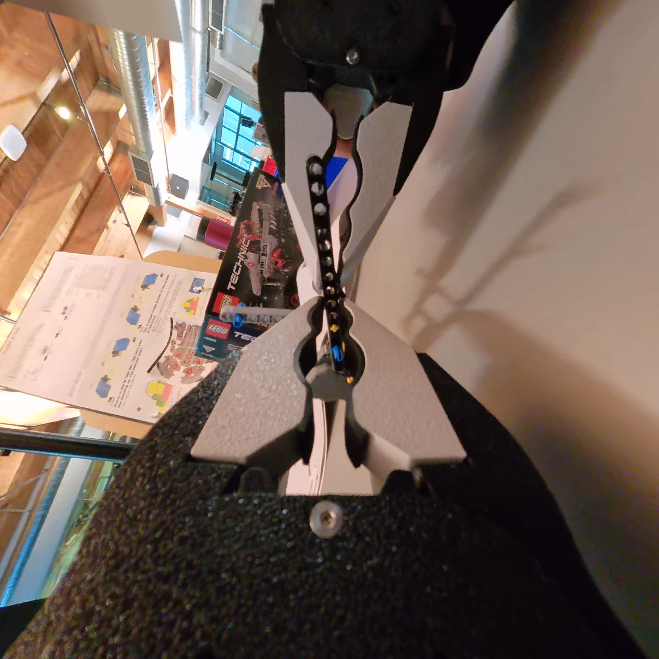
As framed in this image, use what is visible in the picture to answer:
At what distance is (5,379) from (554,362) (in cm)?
79.3

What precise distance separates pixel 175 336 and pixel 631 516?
55.2 centimetres

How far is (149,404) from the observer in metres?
0.464

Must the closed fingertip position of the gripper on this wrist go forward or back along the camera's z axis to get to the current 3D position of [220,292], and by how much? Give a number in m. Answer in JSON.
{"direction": "forward", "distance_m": 0.240}

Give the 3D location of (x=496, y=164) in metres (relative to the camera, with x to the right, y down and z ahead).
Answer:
(0.099, -0.098, 0.165)

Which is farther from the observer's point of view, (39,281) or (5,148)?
(5,148)

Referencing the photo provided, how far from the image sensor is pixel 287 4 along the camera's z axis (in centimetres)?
12.2

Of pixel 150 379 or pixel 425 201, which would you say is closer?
pixel 425 201

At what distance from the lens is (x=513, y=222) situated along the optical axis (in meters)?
0.142

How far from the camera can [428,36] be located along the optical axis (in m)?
0.126

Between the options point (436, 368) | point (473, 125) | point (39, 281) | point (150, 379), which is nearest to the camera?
point (436, 368)

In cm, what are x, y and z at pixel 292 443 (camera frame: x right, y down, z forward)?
(-0.9, 2.9, 6.9)

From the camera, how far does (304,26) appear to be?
0.408ft

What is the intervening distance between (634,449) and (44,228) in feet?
17.207

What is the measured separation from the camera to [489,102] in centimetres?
18.7

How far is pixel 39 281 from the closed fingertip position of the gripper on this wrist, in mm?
743

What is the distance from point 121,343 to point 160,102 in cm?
616.5

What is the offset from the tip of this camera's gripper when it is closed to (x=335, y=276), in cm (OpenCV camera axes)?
(0.3, -1.2, -1.4)

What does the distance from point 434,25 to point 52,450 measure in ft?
3.310

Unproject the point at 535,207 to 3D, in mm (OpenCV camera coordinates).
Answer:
(99, -59, 133)

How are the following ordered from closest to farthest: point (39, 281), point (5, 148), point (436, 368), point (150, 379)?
point (436, 368), point (150, 379), point (39, 281), point (5, 148)

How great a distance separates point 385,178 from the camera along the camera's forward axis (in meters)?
0.150

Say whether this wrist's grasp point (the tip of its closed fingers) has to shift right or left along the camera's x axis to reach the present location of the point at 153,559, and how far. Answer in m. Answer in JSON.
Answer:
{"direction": "left", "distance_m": 0.029}

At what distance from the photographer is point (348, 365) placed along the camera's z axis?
0.110 meters

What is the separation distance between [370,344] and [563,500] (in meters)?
0.082

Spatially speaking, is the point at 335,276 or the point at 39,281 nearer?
the point at 335,276

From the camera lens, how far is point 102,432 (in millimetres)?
4795
